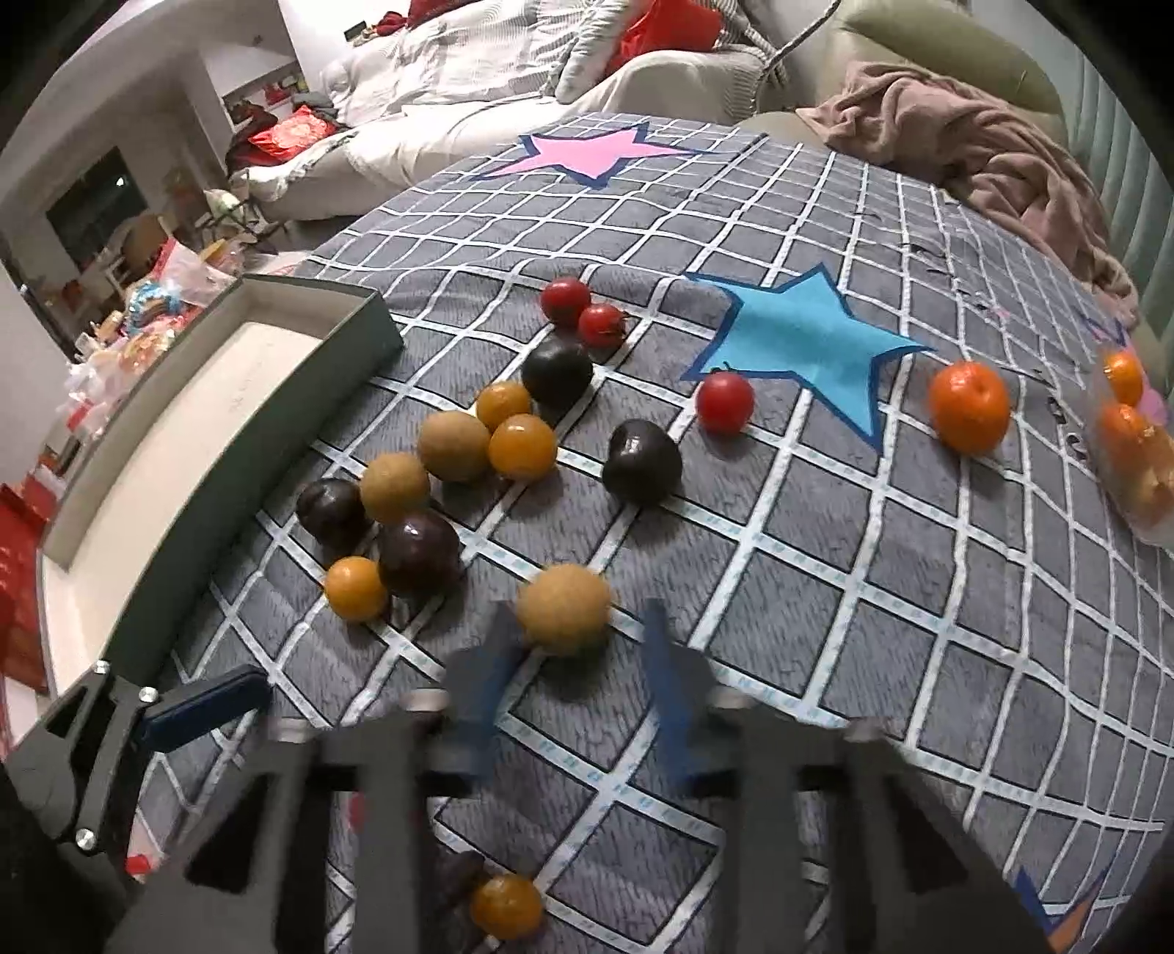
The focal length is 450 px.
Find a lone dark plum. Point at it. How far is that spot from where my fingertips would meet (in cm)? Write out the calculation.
Where the fingertips would meet: pixel (579, 626), depth ≈ 12.9 cm
Lone dark plum: pixel (643, 463), depth ≈ 13.4 cm
Forward = object depth - fingertip depth = 13.4 - 12.9 = 0.5 cm
Right of the fingertips ≈ 1.9 cm
Down from the fingertips ≈ -4.8 cm
Straight-line distance = √(forward² + right² + down²) = √(0.5² + 1.9² + (-4.8)²) = 5.2 cm
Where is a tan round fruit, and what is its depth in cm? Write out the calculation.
Position in the image: (563, 607)
Opposite edges: (515, 615), (612, 606)
Apparent size = √((612 - 515)² + (615 - 606)²) = 97 px
Actual size ≈ 2.6 cm
Distance from the camera = focal length × actual size / apparent size = 450 × 2.6 / 97 = 12.1 cm
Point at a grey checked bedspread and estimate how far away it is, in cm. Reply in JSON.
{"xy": [844, 588], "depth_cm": 12.2}
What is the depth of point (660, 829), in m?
0.096
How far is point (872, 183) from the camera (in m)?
0.281
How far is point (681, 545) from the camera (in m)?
0.139
